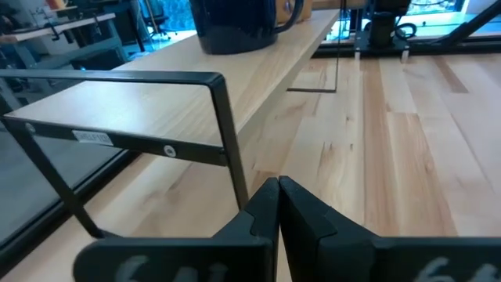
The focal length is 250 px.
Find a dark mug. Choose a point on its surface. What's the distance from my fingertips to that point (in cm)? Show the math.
Where the fingertips would meet: pixel (276, 188), depth ≈ 11.0 cm
Dark mug: pixel (236, 24), depth ≈ 23.8 cm
Forward = object depth - fingertip depth = 23.8 - 11.0 = 12.8 cm
Right of the fingertips ≈ -2.6 cm
Down from the fingertips ≈ -13.1 cm
Total distance = sqrt(forward^2 + right^2 + down^2) = sqrt(12.8^2 + (-2.6)^2 + (-13.1)^2) = 18.5 cm
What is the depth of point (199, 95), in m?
0.171
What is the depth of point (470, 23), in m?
0.555
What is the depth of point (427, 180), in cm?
27.6
